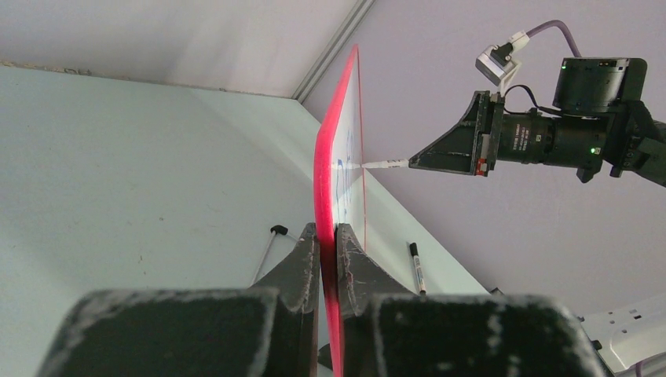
Operator: How far in front of the end effector tip, along its axis, is the white marker @ (403, 162)?
Robot: 23.4 centimeters.
Operator: Is the tool tip left of the white marker @ (403, 162)? (yes/no)
Robot: Yes.
